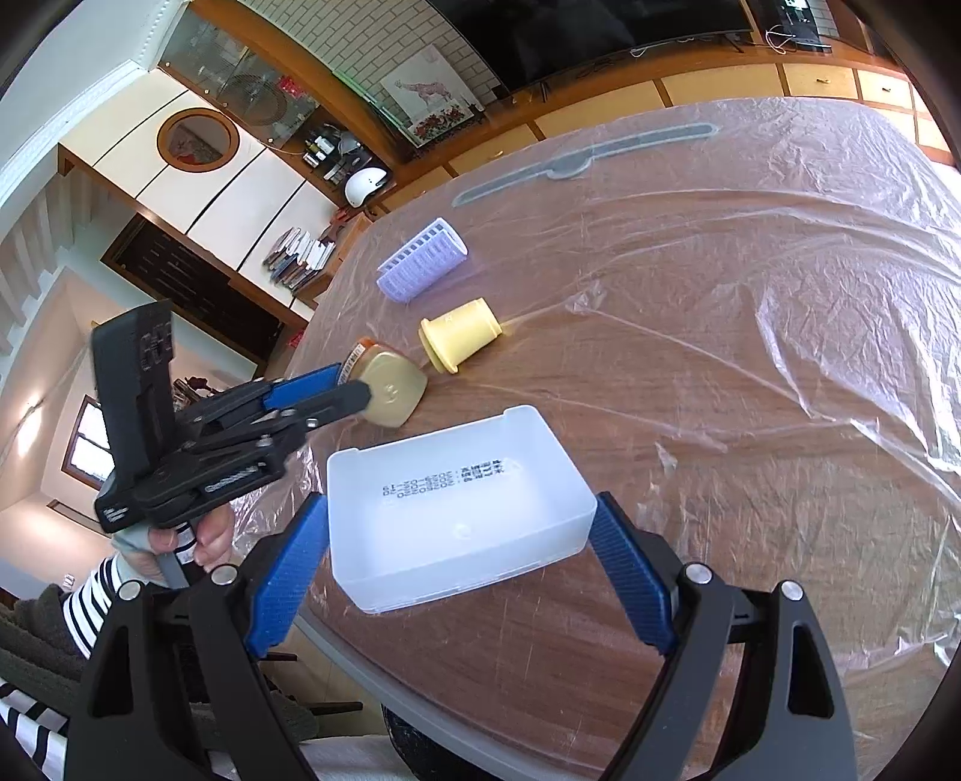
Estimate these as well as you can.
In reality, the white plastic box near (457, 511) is 5 centimetres wide.
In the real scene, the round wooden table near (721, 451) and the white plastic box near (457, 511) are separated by 10 centimetres, point to point.
